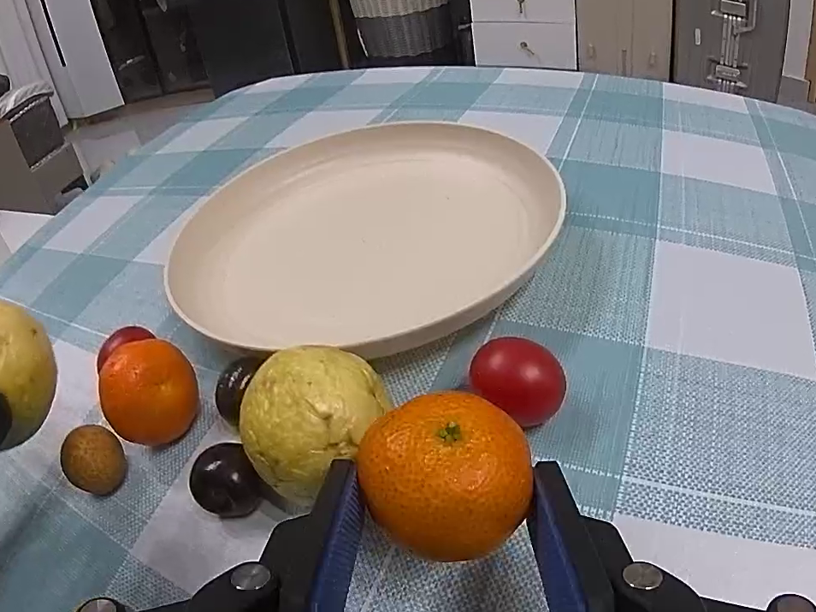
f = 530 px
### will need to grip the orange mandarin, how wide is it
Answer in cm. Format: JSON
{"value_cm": 3.7}

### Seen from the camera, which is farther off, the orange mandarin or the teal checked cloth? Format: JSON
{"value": "teal checked cloth"}

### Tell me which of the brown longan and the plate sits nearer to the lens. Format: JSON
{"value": "brown longan"}

